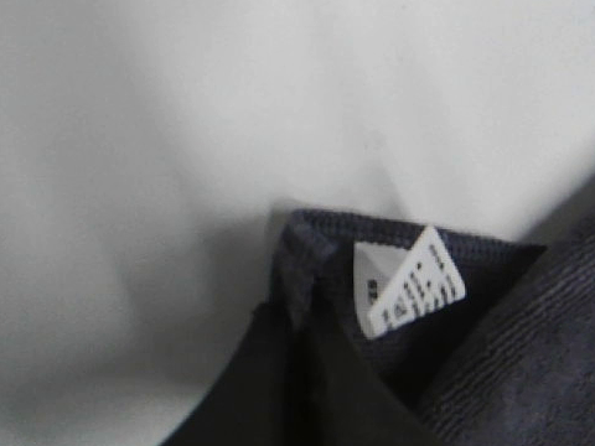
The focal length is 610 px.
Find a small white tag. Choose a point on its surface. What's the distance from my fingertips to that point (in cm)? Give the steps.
Where the fingertips would meet: pixel (291, 348), depth ≈ 12.1 cm
Small white tag: pixel (433, 283), depth ≈ 14.0 cm
Ahead = object depth − fingertip depth = 14.0 − 12.1 = 1.9 cm
Right of the fingertips ≈ 3.3 cm
Down from the fingertips ≈ -1.0 cm
Total distance = √(ahead² + right² + down²) = √(1.9² + 3.3² + (-1.0)²) = 3.9 cm
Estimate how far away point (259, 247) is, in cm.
13.0
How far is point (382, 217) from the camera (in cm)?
14.1
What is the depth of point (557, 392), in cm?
15.1
